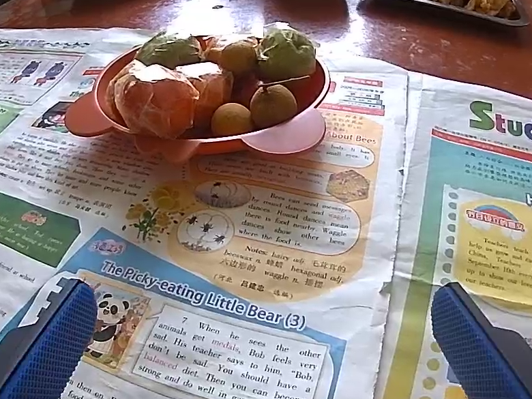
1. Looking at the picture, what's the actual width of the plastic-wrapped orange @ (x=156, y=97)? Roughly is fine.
4 cm
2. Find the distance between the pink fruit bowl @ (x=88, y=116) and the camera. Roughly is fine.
24 cm
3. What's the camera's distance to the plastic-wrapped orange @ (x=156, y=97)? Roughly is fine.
20 cm
